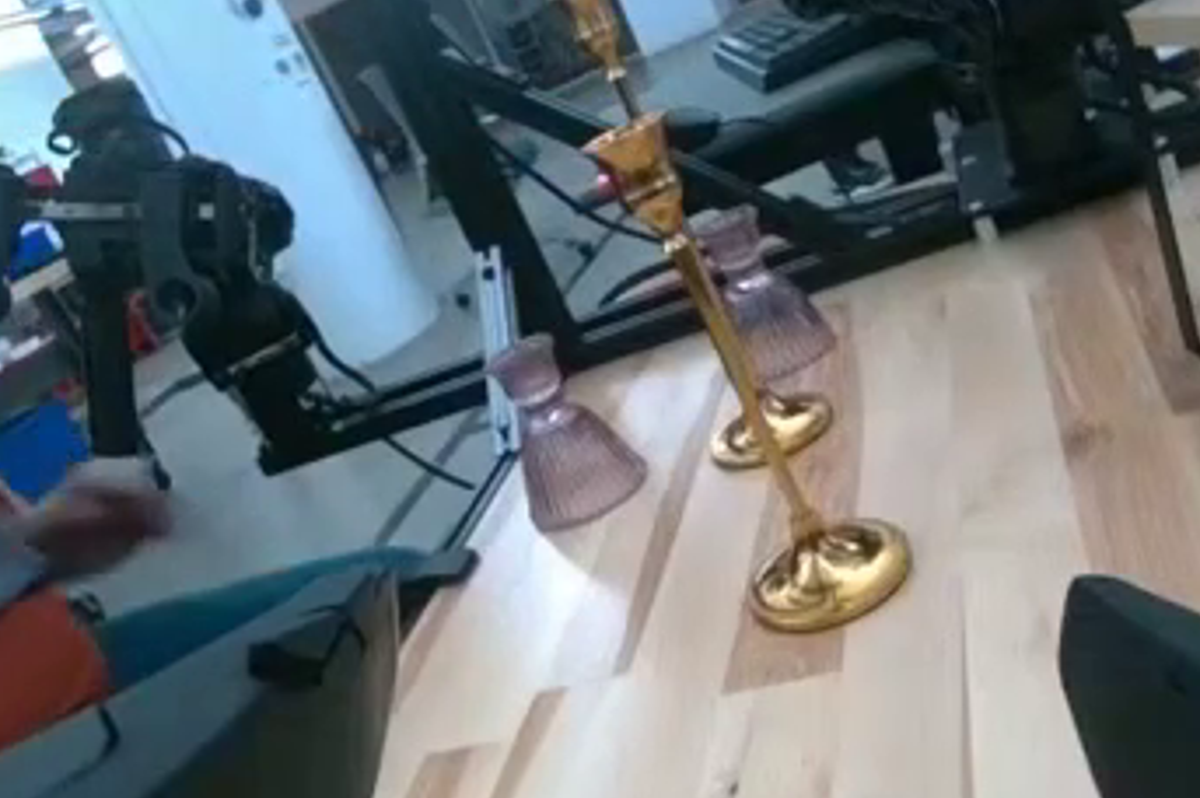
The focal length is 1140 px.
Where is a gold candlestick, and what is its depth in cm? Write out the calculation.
Position in the image: (823, 582)
Endpoints: (609, 135), (850, 617)
Size in pixels = √((850 - 609)² + (617 - 135)²) = 539 px
Physical size ≈ 19.8 cm
Distance from the camera = focal length · physical size / size in pixels = 1140 · 19.8 / 539 = 41.9 cm
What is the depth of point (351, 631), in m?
0.092
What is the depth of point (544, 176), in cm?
83.4
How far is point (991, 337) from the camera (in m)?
0.590
